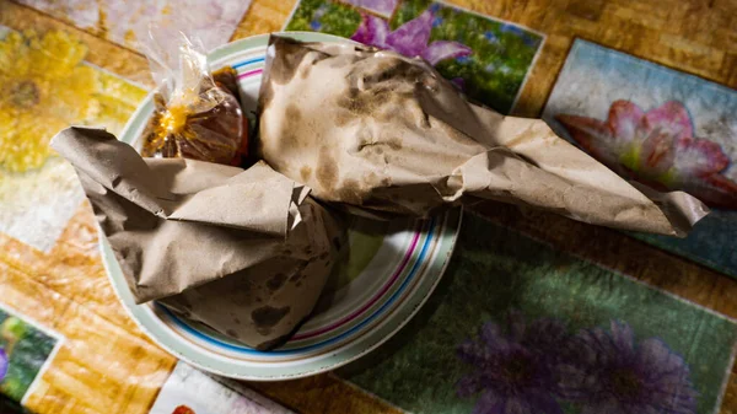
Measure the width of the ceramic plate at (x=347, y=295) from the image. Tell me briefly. 22.9 cm wide.
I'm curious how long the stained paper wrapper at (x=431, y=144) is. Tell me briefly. About 28.1 cm.
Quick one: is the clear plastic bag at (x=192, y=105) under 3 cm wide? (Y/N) N
